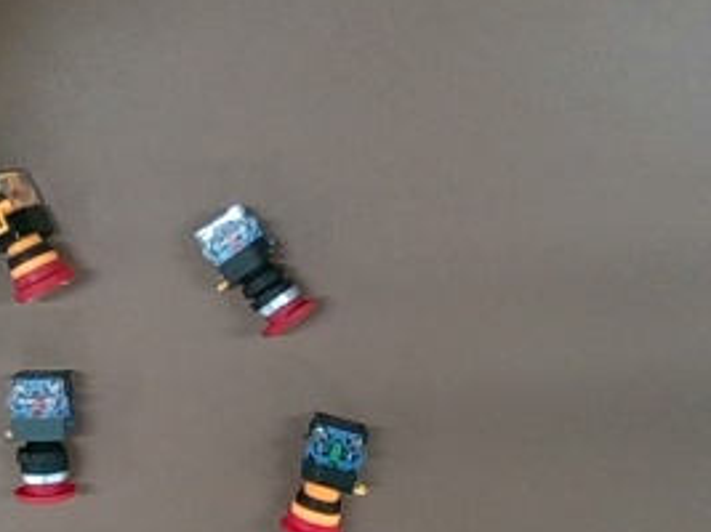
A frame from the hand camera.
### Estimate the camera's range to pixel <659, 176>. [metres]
Approximately 0.642 metres

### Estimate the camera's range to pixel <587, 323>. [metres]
Approximately 0.647 metres

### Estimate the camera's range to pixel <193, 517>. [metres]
Approximately 0.642 metres

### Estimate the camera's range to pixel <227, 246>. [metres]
Approximately 0.598 metres

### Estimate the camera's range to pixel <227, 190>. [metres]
Approximately 0.622 metres

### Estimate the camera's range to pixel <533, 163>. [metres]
Approximately 0.635 metres

